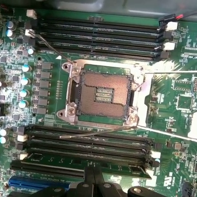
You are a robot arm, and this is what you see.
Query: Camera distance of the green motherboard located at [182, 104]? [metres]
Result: About 0.194 m
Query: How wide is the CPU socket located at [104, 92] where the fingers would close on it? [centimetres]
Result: About 5.8 cm
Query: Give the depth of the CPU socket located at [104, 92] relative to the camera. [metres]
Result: About 0.197 m
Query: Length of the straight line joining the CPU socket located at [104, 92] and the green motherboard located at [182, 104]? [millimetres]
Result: About 90 mm
